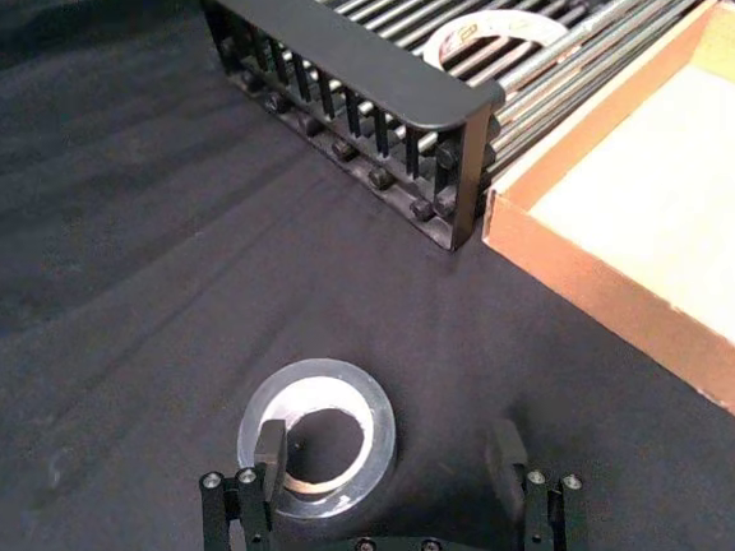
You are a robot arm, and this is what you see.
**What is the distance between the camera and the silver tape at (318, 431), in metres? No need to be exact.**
0.21

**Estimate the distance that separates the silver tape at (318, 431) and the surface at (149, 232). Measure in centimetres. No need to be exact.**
15

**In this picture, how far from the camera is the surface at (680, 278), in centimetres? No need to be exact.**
23

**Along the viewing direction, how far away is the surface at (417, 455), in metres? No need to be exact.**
0.20

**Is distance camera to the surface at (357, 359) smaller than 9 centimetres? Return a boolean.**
False

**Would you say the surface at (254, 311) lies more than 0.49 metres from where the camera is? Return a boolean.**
False

